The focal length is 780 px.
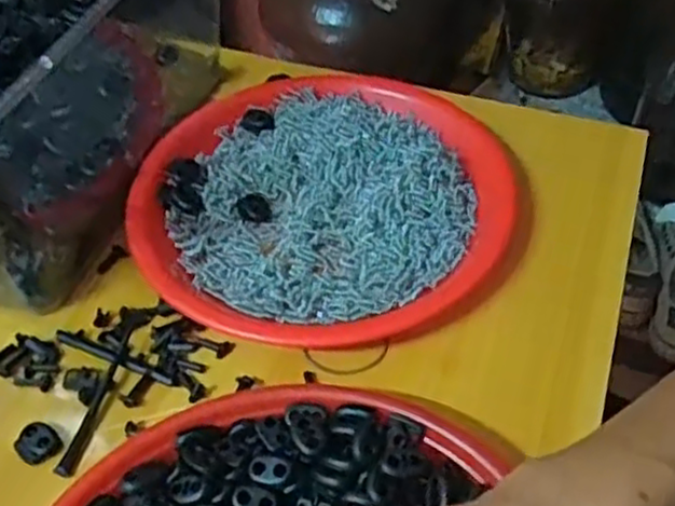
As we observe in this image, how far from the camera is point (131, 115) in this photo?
1.720 feet

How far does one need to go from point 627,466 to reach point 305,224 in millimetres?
258

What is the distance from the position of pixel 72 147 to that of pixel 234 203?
0.101 m

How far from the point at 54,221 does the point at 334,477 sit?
0.220 metres

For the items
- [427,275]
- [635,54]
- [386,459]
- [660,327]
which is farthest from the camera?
[635,54]

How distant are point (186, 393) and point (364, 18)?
2.528ft

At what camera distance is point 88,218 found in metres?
0.467

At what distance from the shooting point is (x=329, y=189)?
1.607 ft

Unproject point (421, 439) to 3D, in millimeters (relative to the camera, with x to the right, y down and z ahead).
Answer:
(39, 87, 360)

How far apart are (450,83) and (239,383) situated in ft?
3.057

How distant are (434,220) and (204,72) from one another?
22.5cm

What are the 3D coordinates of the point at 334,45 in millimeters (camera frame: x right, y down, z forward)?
(-3, -291, 1097)

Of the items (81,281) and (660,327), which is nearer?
(81,281)

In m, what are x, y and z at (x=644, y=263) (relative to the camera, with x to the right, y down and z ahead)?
(0.395, 0.014, 0.977)

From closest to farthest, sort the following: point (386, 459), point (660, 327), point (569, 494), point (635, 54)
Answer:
point (569, 494), point (386, 459), point (660, 327), point (635, 54)

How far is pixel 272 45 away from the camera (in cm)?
115.5

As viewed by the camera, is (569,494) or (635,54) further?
(635,54)

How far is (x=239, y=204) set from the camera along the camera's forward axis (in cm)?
49.2

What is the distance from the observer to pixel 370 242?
459mm

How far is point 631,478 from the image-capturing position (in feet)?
0.846

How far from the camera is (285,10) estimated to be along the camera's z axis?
1.076m

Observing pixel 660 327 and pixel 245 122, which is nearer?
pixel 245 122

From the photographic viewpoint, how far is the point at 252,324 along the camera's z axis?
41.6cm
